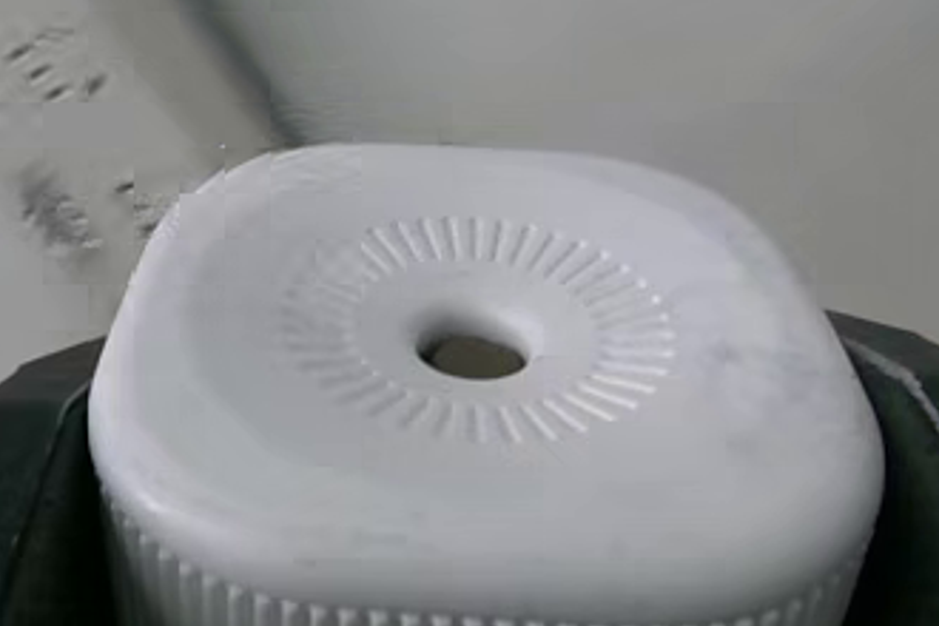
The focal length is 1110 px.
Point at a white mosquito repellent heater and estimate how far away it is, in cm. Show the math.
Location: (485, 445)
Edge pixels: (112, 533), (866, 533)
Apparent span = 866 - 112 = 754 px
Physical span: about 4.8 cm
Distance = focal length * physical span / apparent span = 1110 * 4.8 / 754 = 7.1 cm
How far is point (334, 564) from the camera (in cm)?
6.4
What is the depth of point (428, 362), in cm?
9.1
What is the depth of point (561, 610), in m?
0.06
